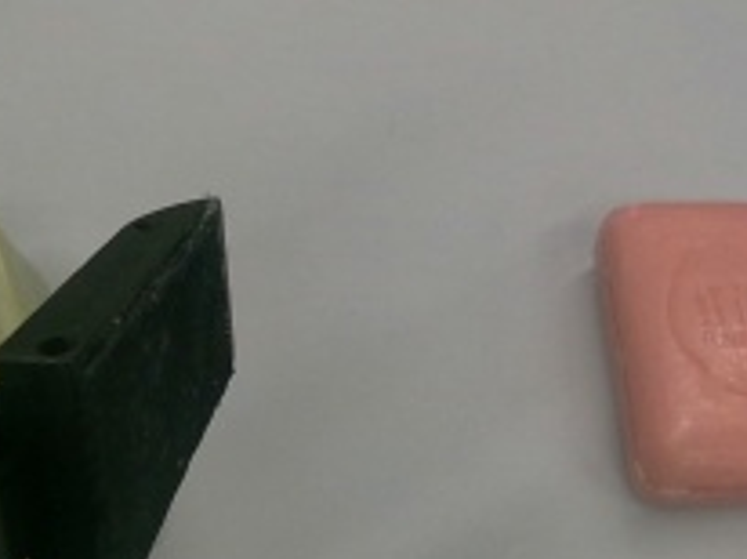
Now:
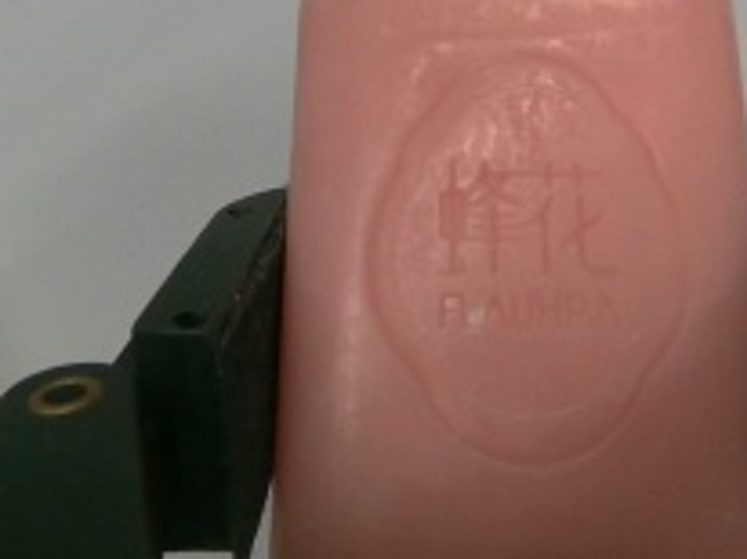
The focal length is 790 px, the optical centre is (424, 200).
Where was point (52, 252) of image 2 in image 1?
hidden
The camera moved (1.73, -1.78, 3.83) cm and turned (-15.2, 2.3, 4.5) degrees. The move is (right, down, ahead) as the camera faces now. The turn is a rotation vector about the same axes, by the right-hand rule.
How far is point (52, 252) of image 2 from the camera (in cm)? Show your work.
Same point in image 1: hidden, so can't triangulate
Depth ≈ 17.7 cm
